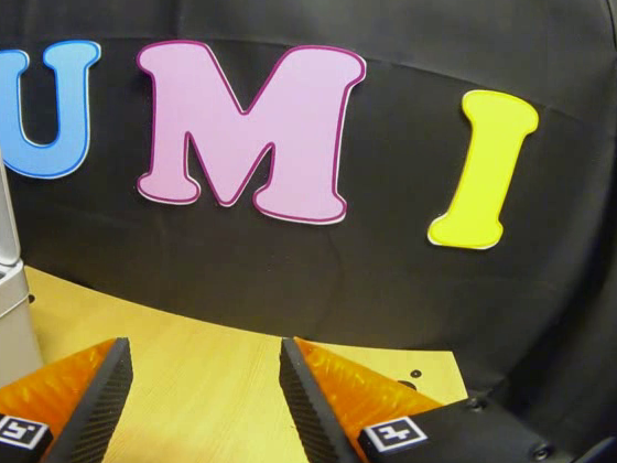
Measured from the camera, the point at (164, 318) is 741 mm away.
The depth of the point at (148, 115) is 526 mm.
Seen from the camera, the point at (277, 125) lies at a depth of 522 mm.
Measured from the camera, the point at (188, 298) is 725 mm away.
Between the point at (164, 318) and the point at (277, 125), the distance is 546 mm.
